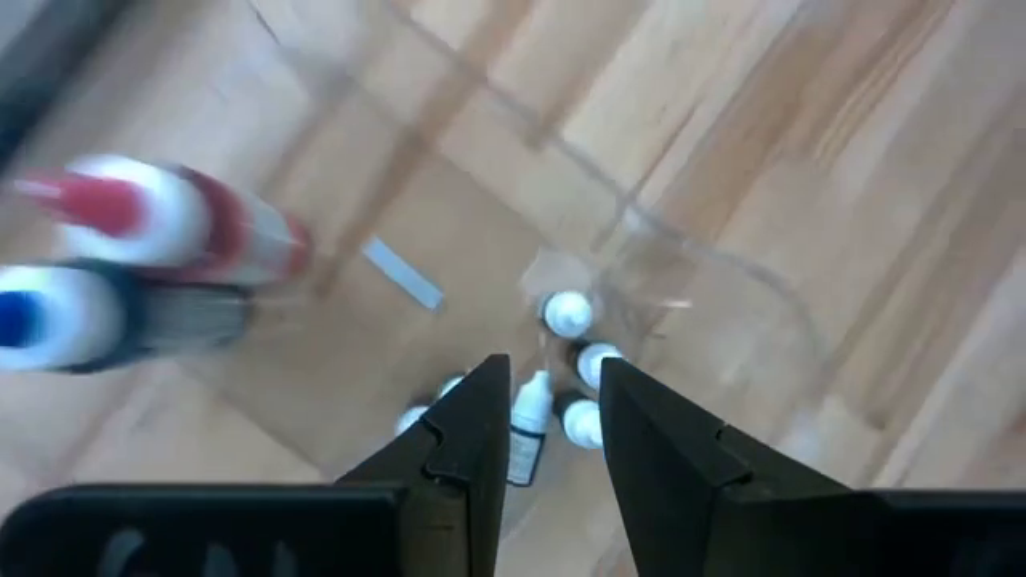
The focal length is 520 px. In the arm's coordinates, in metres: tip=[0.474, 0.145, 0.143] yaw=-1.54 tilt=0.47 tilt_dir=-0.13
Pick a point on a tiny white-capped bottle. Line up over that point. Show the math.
Tiny white-capped bottle: at (568, 314)
Going straight down, the gripper lands at: (517, 366)
Error right in the image ≈ 0.016 m
Error up in the image ≈ 0.021 m
Image right, in the arm's axes = (cos(yaw), sin(yaw)) = (cos(-1.54), sin(-1.54)) = (0.031, -1.000)
Image up, in the arm's axes = (-sin(yaw), cos(yaw)) = (1.000, 0.031)
Move = error right × image right + error up × image up = 0.016 × (0.031, -1.000) + 0.021 × (1.000, 0.031) = (0.021, -0.015) m
New position = tip + move = (0.474, 0.145) + (0.021, -0.015) = (0.495, 0.130) m
Length of the move = √(0.021² + (-0.015)²) = 0.026 m
Lined up already (within 0.02 m)? 0.026 ≥ 0.02, so no
